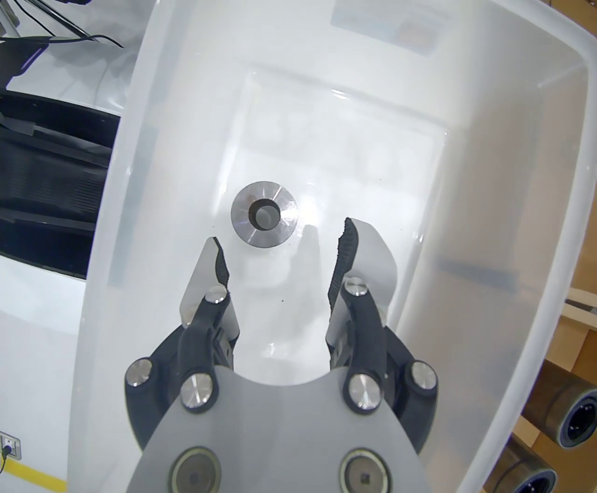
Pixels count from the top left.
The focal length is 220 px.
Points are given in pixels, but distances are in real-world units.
point-to-point distance point <386, 140>–point <138, 117>: 168 mm
point <386, 140> z-depth: 177 mm
nearer item, point <84, 220> vs point <478, 180>: point <478, 180>
point <464, 224>–point <84, 220> distance: 644 mm
depth reading for point <464, 224>: 149 mm
point <138, 117> camera distance: 78 mm
